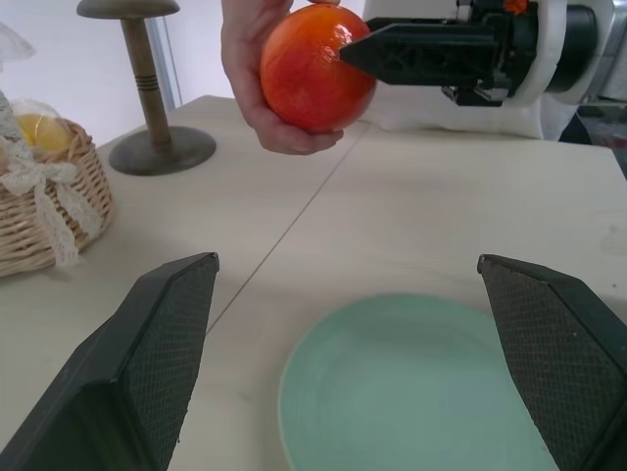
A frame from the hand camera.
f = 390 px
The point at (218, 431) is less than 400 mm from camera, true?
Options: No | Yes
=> Yes
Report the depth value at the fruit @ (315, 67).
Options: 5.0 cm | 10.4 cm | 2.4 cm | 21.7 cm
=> 21.7 cm
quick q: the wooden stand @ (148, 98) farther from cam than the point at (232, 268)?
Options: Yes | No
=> Yes
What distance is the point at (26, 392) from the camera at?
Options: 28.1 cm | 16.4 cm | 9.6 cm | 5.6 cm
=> 28.1 cm
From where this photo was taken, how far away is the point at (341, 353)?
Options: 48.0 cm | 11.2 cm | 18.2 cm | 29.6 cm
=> 29.6 cm
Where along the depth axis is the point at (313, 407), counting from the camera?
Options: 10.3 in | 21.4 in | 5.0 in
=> 10.3 in
